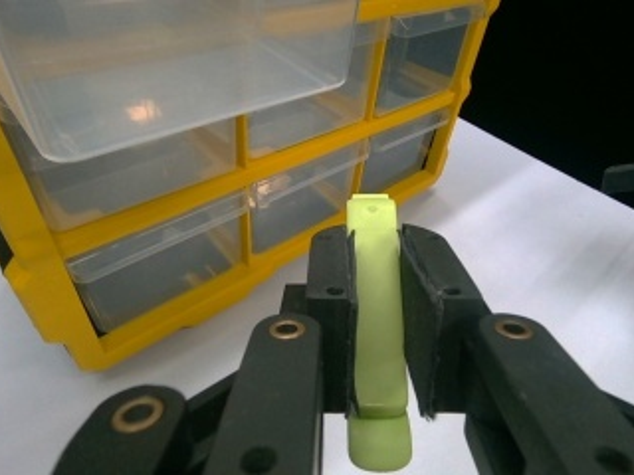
### From this vantage point, how far off is the surface at [50, 187]? In centimetres, please. No need to be exact. Answer in JSON.
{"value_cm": 21}

### Can you tell how far the surface at [446, 113] is from the camera? In centimetres, please. No need to be exact. Answer in JSON.
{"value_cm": 43}

### Is the surface at [325, 133] in front of the surface at [529, 343], as seen from the camera? Answer in JSON.
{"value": false}

### Need to know the nearer one: the surface at [325, 137] or the surface at [149, 442]. Answer in JSON.
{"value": "surface at [149, 442]"}

### Where along the depth axis is the surface at [357, 131], counting from the camera? In centimetres, please. No need to be exact. Answer in JSON.
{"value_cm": 35}

